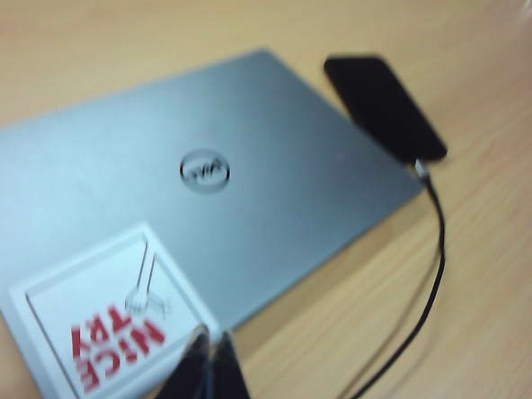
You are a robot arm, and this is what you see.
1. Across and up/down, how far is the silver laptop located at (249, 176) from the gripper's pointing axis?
Right: 0.5 cm, down: 7.5 cm
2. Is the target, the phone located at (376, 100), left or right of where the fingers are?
Right
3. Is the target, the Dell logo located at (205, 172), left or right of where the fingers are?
Left
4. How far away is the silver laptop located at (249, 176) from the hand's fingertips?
24.0 cm
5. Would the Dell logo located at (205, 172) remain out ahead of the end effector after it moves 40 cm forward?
No
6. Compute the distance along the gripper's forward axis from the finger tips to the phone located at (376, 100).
36.8 cm
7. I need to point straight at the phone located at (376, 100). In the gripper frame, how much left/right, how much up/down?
Right: 14.1 cm, down: 5.5 cm
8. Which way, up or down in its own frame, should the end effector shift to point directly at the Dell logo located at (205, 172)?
Down
